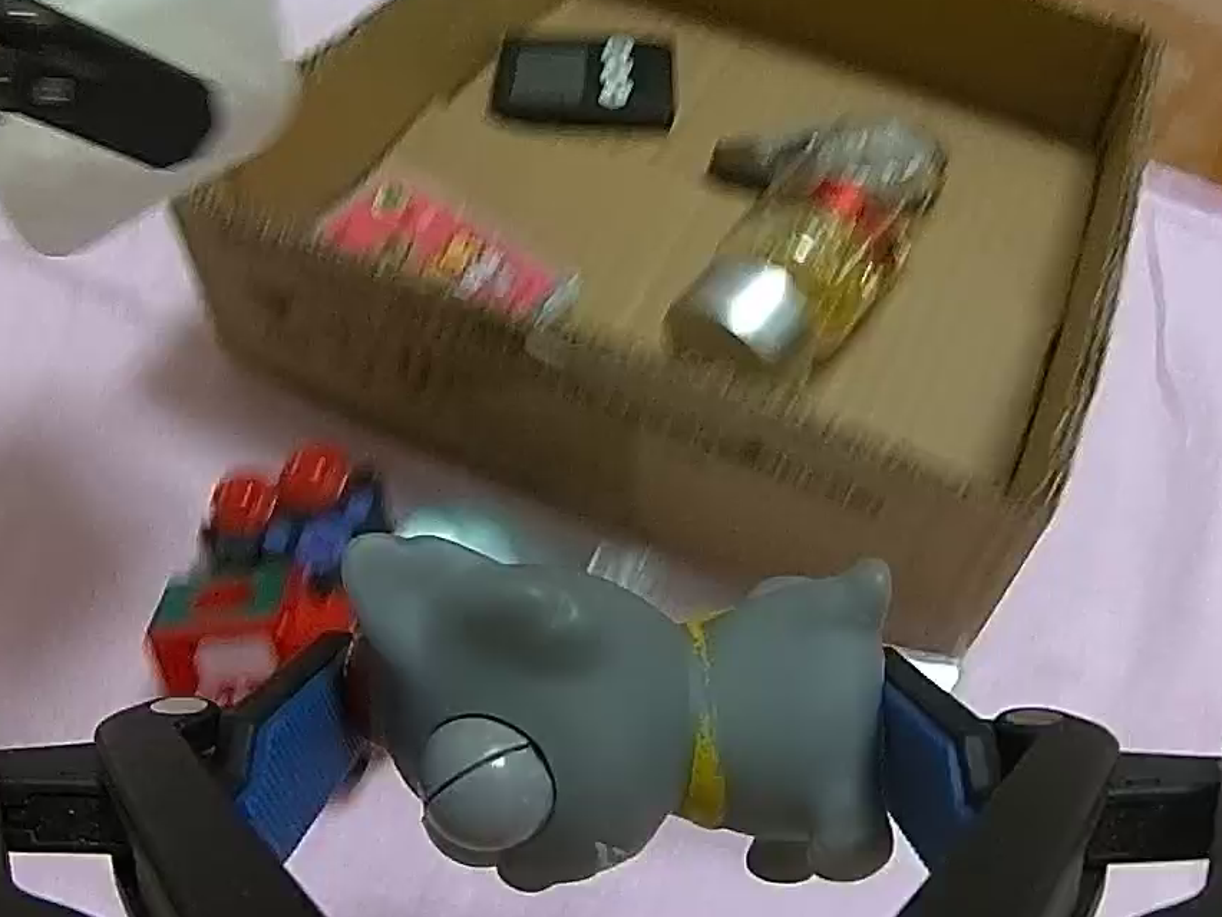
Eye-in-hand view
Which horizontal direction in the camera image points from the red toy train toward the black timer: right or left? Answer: Right.
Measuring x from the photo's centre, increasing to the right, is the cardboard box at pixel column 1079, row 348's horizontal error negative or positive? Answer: Positive.
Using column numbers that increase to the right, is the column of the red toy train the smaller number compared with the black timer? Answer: Yes.
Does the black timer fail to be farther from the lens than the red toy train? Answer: No.
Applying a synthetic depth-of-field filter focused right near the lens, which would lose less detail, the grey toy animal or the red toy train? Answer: The grey toy animal.
